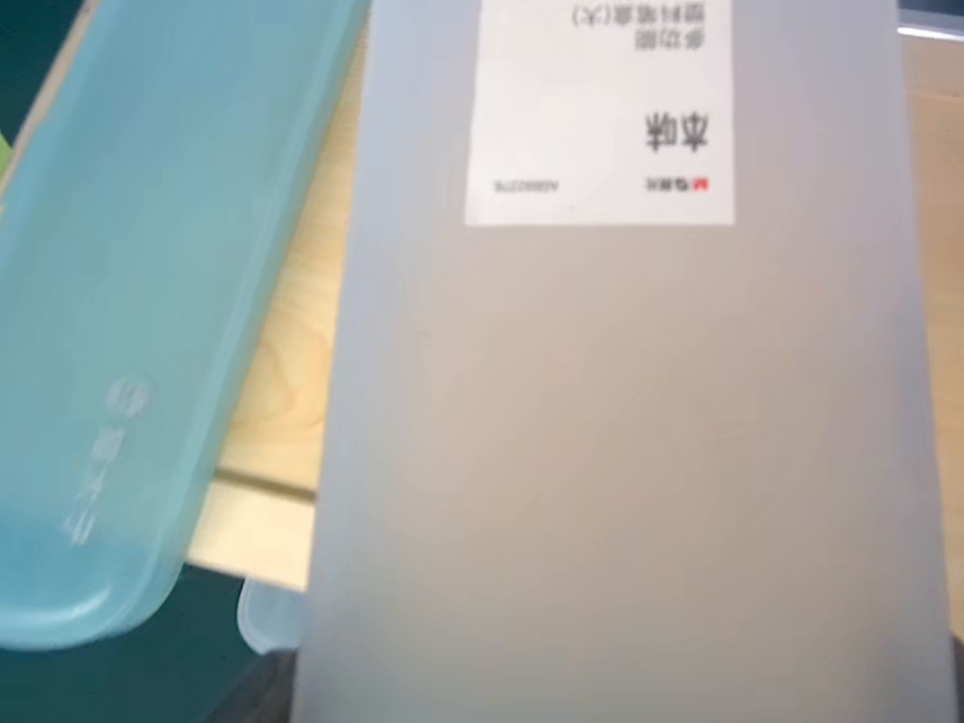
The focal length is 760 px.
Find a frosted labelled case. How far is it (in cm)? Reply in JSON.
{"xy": [625, 719], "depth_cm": 8.1}
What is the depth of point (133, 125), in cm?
22.4
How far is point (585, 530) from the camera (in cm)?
8.5
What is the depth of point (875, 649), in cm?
8.1
